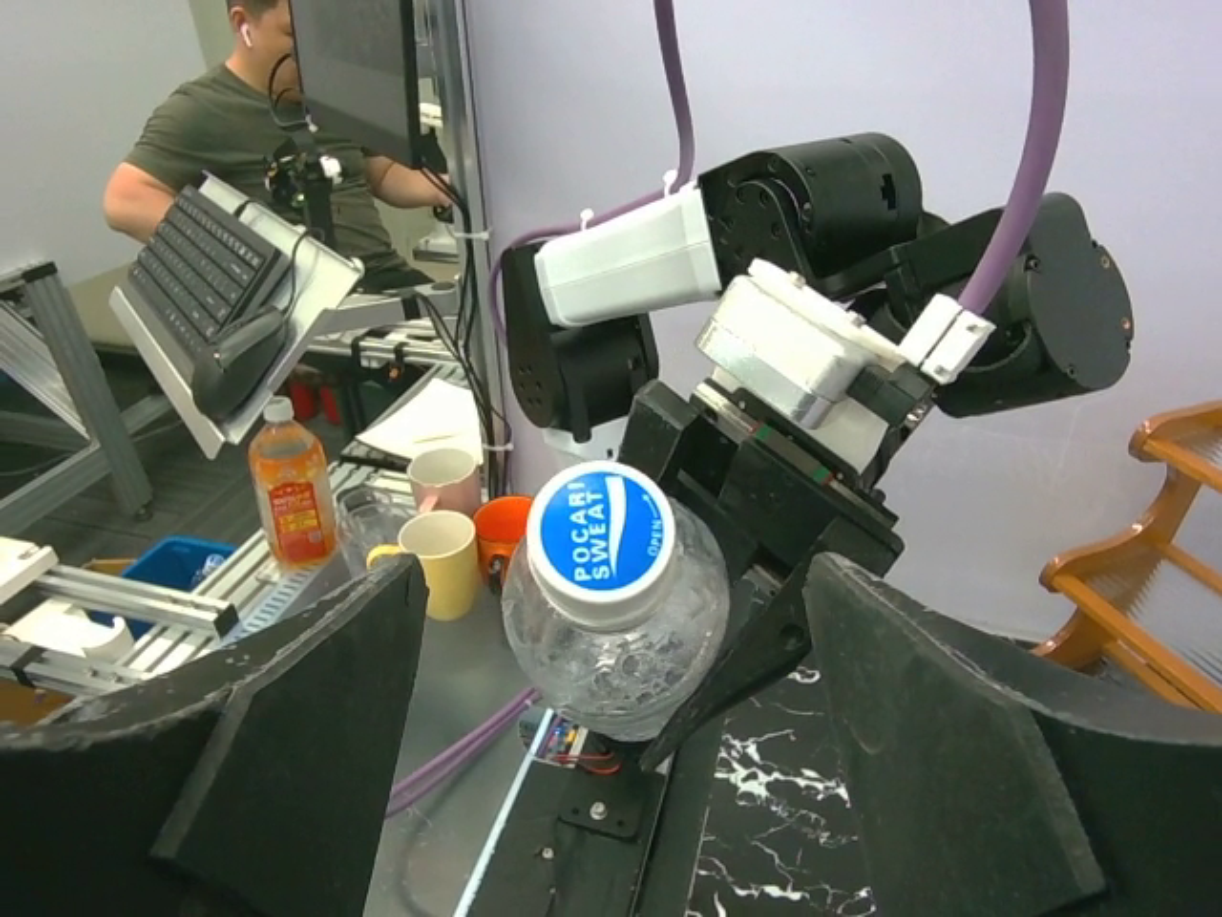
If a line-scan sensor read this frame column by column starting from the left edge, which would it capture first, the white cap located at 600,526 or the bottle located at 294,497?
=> the bottle
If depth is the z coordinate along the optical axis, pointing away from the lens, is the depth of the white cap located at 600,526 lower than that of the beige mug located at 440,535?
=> yes
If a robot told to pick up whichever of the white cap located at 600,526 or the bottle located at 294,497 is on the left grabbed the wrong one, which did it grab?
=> the white cap
